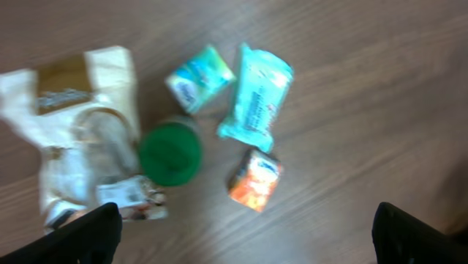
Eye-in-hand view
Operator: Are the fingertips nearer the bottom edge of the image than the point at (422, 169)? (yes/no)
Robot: yes
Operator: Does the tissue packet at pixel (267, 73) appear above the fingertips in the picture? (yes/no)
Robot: yes
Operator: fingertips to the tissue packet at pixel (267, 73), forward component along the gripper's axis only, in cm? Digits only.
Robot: 23.2
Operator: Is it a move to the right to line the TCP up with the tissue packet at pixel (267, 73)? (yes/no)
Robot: yes
